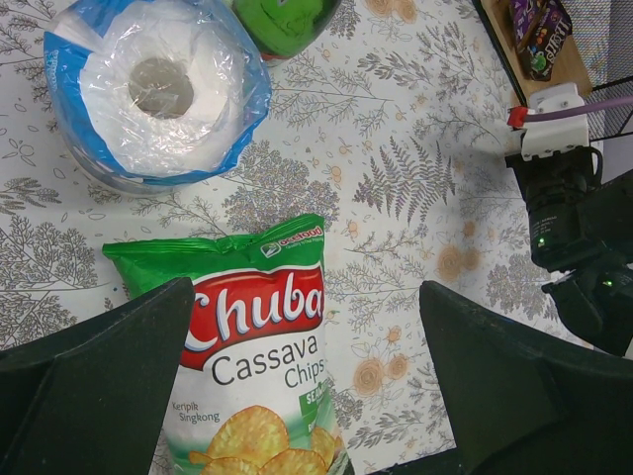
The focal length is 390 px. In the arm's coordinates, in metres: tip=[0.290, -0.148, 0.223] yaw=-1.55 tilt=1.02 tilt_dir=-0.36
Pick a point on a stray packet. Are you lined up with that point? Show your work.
Stray packet: pixel (251, 410)
Where the gripper would land if lowered vertically: (203, 272)
Gap right in the picture ~ 0.027 m
Gap up in the picture ~ -0.093 m
Picture right, in the arm's axes = (cos(yaw), sin(yaw)) = (cos(-1.55), sin(-1.55)) = (0.021, -1.000)
Picture up, in the arm's axes = (-sin(yaw), cos(yaw)) = (1.000, 0.021)
Move = gap right * picture right + gap up * picture up = 0.027 * (0.021, -1.000) + (-0.093) * (1.000, 0.021) = (-0.092, -0.029) m
New position = tip + move = (0.290, -0.148) + (-0.092, -0.029) = (0.198, -0.177) m
Distance to move = sqrt((-0.092)**2 + (-0.029)**2) = 0.096 m
Lined up (within 0.02 m)? 0.096 >= 0.02, so no
